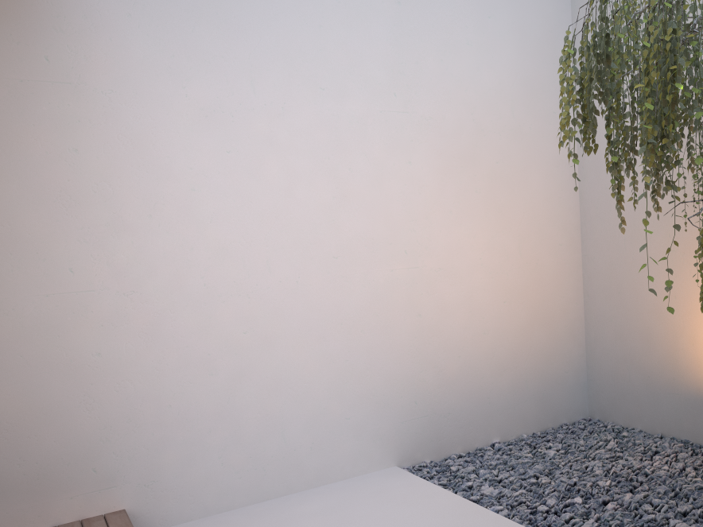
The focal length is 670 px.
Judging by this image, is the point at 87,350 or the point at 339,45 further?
the point at 339,45

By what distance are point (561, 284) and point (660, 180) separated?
91.0 inches

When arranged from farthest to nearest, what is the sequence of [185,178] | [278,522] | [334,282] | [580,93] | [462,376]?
[462,376], [334,282], [185,178], [278,522], [580,93]

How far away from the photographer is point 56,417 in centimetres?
331

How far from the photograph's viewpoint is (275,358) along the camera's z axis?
3643mm

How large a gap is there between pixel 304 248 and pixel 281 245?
0.12 metres

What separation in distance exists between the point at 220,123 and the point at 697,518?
2896 mm

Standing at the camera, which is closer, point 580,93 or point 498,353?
point 580,93

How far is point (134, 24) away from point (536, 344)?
273 centimetres

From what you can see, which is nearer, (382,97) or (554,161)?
(382,97)

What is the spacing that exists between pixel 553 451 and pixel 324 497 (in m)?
1.29

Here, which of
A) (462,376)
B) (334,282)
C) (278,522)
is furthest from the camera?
(462,376)

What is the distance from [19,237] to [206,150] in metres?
0.82

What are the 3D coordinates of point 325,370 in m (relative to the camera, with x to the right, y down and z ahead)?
(-0.12, 0.57, 3.73)

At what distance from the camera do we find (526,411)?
421 cm

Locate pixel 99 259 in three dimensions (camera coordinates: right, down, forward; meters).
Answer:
(-1.05, 0.00, 3.39)

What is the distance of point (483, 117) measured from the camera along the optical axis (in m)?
4.14

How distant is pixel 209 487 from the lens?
3.51m

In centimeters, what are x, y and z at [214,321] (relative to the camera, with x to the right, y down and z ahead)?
(-62, 29, 355)

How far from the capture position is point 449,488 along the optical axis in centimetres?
344

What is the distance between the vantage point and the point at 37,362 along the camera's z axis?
3.29 m

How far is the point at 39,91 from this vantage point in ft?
11.0

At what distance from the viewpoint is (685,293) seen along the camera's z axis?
11.7ft
